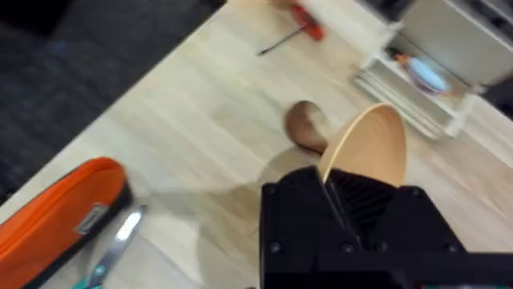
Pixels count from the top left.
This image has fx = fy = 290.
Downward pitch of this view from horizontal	71°
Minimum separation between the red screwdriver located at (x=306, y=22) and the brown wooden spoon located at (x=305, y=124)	105 millimetres
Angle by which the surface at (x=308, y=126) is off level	4°
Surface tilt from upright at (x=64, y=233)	19°
